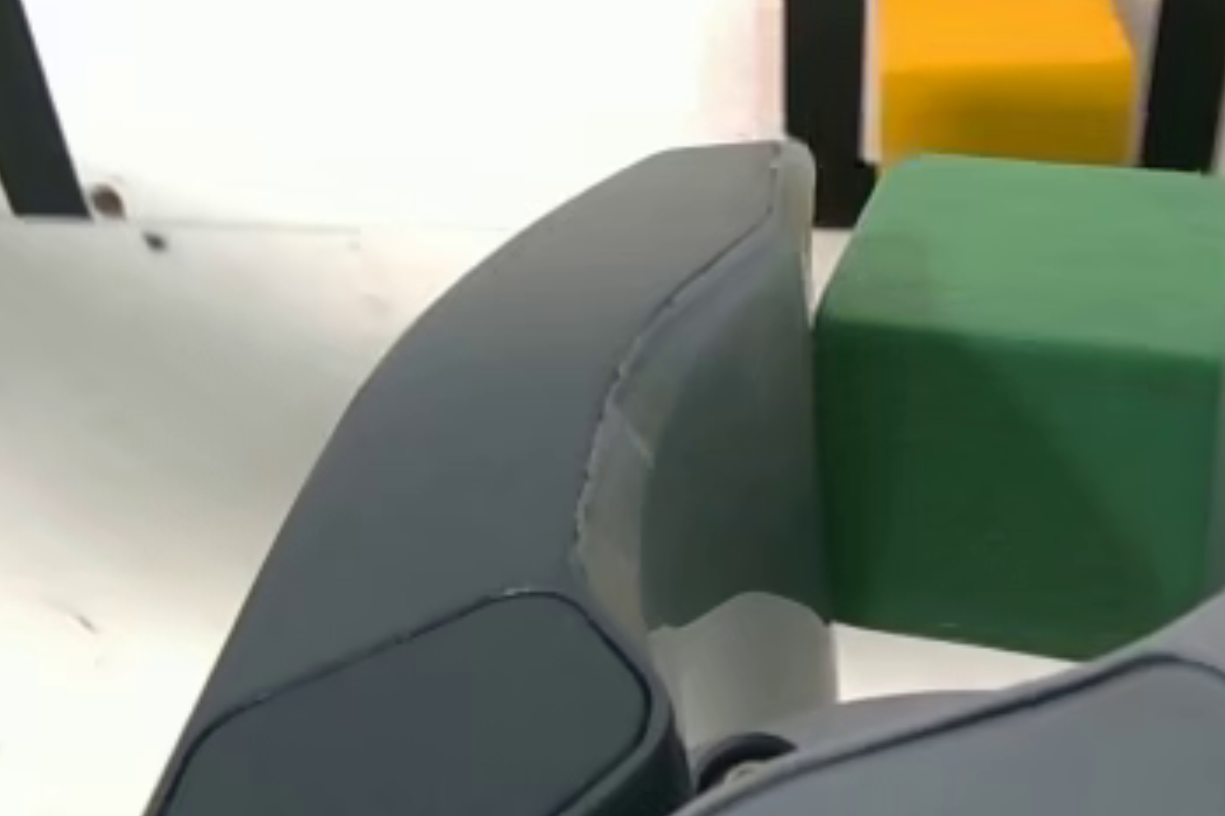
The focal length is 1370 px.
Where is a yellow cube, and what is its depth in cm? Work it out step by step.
Position in the image: (999, 68)
Opposite edges: (876, 70), (1135, 70)
Apparent size = 1135 - 876 = 259 px
Physical size: about 4.2 cm
Distance from the camera = focal length * physical size / apparent size = 1370 * 4.2 / 259 = 22.2 cm
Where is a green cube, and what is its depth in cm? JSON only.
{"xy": [1069, 429], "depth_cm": 12.2}
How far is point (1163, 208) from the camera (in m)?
0.143
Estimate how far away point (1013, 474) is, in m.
0.125
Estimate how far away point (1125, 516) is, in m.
0.123
